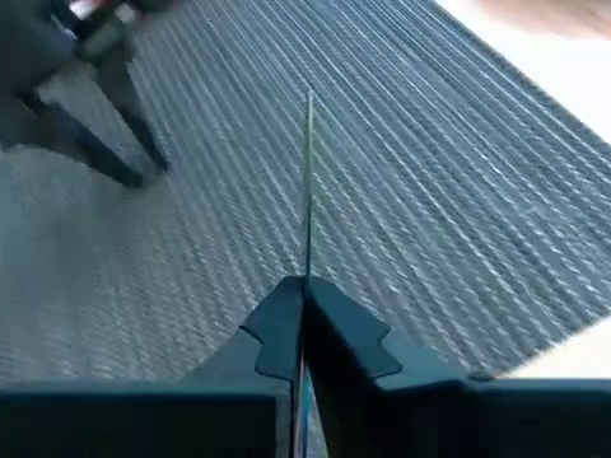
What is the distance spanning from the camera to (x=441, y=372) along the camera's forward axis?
6.2 cm

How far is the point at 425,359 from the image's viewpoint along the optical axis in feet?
0.22

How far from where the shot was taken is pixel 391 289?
0.21 meters

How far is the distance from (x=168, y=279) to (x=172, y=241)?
0.97 inches

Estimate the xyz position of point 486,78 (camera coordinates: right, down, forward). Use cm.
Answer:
(10.8, -9.1, 25.6)

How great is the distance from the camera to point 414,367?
63 mm

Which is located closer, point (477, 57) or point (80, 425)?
point (80, 425)

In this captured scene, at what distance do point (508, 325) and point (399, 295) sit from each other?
5.1 cm

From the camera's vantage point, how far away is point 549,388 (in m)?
0.04

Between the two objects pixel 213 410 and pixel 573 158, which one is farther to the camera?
pixel 573 158

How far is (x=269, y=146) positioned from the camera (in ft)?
0.87

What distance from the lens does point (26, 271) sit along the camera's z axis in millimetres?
264

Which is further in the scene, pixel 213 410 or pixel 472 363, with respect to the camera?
pixel 472 363

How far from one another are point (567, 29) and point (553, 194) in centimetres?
11.4

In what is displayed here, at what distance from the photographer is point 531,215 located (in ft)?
0.71

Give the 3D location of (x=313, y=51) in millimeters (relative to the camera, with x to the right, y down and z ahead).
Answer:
(5, -126, 294)

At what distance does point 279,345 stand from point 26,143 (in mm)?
214

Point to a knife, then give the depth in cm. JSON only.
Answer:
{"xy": [308, 178], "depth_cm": 25.1}
